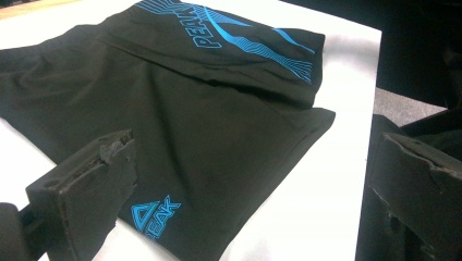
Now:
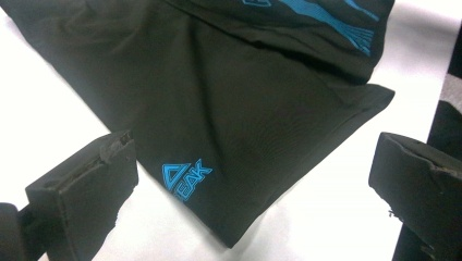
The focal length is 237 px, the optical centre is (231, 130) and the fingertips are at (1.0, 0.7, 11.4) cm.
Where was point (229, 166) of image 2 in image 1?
[197, 198]
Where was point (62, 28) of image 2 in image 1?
[17, 83]
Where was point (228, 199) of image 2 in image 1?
[199, 230]
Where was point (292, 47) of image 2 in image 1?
[244, 82]
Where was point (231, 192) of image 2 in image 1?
[201, 222]
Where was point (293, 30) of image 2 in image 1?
[243, 68]
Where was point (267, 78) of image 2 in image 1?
[224, 112]
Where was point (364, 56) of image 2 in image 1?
[306, 84]
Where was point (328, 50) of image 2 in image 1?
[275, 82]
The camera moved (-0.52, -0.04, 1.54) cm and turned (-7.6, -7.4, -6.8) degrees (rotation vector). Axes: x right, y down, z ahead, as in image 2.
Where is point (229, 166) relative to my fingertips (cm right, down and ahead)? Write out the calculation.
Same point in image 1: (197, 198)
Lens distortion: small
With the camera's turn undone = (197, 198) rotated by (7.6, 7.4, 6.8) degrees = (223, 162)
Parallax in x = 223 − 229 = -6 px, too small to triangulate
Depth ≈ 16.5 cm
Right of the camera = (x − centre x) × depth ÷ focal length = (229 − 231) × 16.5 ÷ 237 = -0.1 cm
Down from the camera = (y − centre y) × depth ÷ focal length = (166 − 130) × 16.5 ÷ 237 = 2.5 cm
Offset = (right, down, depth) − fingertips = (-0.1, 2.5, 16.5) − (1.0, 0.7, 11.4) = (-1.1, 1.8, 5.1) cm
Would closing now pinch that exact spot? no
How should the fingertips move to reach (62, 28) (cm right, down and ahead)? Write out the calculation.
Same point in image 1: (17, 83)
Lens distortion: small
With the camera's turn undone = (17, 83) rotated by (7.6, 7.4, 6.8) degrees = (68, 34)
Parallax in x = 68 − 62 = 6 px, too small to triangulate
Depth ≈ 23.3 cm
Right of the camera ≈ -16.7 cm
Down from the camera ≈ -10.2 cm
Offset = (right, down, depth) − fingertips = (-16.7, -10.2, 23.3) − (1.0, 0.7, 11.4) = (-17.7, -10.9, 11.9) cm
Would closing now pinch that exact spot? no
